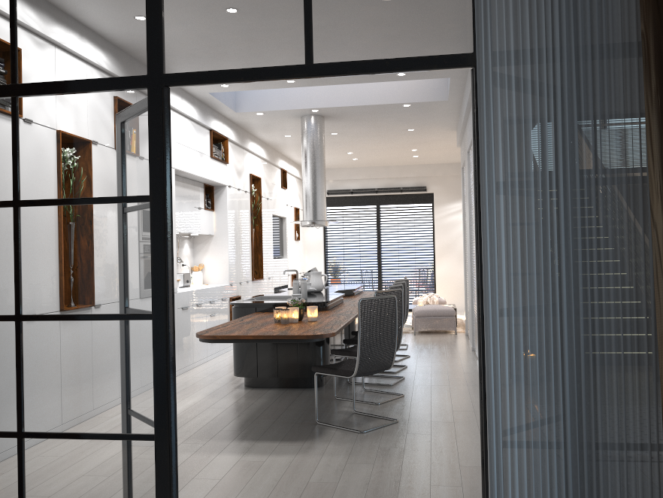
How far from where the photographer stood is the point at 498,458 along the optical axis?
2.43 meters

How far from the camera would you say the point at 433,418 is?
5419mm

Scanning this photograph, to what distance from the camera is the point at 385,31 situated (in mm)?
2749

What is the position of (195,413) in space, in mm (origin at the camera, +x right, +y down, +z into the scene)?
(-1186, 1427, 5792)

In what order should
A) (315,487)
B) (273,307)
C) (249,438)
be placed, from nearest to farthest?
(315,487) < (249,438) < (273,307)

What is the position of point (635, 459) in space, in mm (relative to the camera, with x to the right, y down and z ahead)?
(1070, 739, 2350)

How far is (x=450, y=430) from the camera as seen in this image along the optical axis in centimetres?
504

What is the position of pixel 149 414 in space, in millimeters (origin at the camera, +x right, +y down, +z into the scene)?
(-792, 717, 2895)

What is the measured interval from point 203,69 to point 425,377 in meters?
5.11

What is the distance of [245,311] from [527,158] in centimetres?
467

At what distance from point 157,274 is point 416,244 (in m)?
12.8

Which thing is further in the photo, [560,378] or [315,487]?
[315,487]

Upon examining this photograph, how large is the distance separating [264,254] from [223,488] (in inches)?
313

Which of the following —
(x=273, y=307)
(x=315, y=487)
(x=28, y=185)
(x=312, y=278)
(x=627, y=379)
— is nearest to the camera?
(x=627, y=379)

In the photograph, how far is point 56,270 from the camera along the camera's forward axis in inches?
117

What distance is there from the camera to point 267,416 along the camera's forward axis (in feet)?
18.5

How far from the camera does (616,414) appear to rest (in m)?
2.34

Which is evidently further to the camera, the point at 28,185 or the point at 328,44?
the point at 28,185

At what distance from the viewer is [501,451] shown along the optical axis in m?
2.41

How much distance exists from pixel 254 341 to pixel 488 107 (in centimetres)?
282

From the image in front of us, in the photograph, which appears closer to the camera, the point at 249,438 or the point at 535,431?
the point at 535,431

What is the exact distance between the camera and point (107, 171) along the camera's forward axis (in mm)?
2930

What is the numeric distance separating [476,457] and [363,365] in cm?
111
